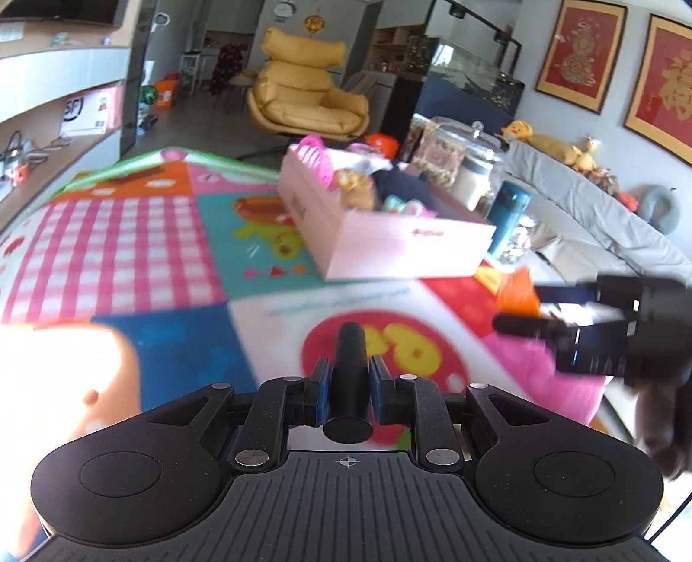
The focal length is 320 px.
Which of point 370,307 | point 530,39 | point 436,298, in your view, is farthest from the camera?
point 530,39

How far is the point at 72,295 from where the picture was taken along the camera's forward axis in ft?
0.584

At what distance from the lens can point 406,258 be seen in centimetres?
31.1

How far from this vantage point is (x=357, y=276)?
0.299 metres

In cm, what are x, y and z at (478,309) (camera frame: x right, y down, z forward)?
(13.9, 2.5, 32.1)

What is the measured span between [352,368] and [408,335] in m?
0.136

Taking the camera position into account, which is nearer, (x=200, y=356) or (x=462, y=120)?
(x=200, y=356)

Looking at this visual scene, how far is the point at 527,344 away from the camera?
0.293 m

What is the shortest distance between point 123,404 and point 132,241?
0.171 metres

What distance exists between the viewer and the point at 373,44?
154.92 inches

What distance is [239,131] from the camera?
261.8 cm

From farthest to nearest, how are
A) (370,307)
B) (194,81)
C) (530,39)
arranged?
(194,81), (530,39), (370,307)

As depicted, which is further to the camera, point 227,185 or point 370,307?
point 227,185

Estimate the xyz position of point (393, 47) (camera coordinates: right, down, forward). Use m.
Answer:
(0.653, -3.303, 3.579)

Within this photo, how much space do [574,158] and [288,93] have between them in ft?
6.613

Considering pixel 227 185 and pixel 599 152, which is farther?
pixel 599 152

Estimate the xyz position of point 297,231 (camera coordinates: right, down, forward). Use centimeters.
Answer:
(-5.3, -5.8, 34.6)

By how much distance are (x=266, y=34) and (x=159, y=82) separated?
214.3 centimetres

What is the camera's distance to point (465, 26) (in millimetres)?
2594

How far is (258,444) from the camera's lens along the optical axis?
0.210 ft

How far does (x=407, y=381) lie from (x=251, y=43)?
5.986 meters

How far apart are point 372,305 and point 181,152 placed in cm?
40.3

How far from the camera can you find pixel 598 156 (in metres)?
1.633
